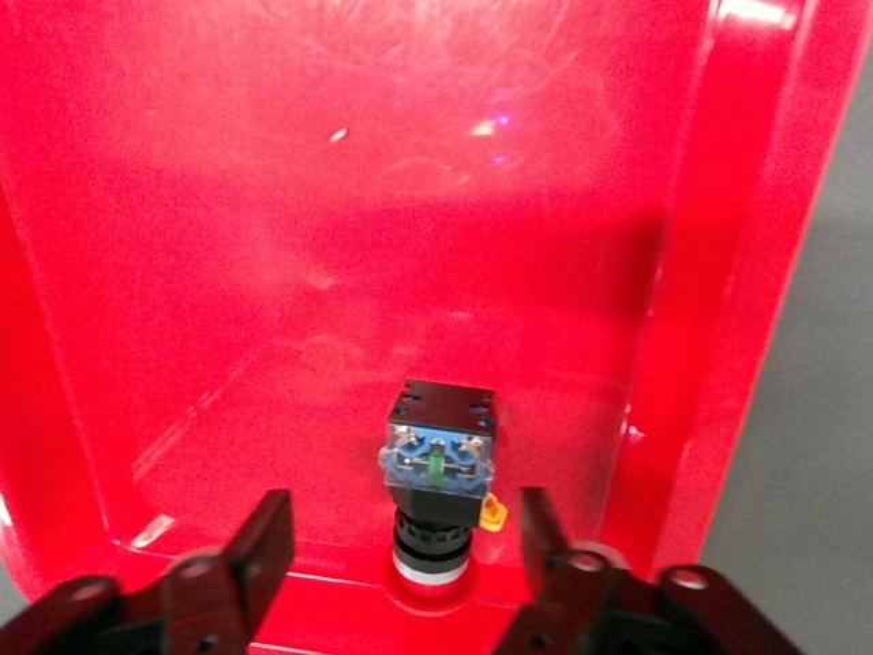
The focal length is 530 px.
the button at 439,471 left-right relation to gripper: right
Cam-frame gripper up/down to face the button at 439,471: up
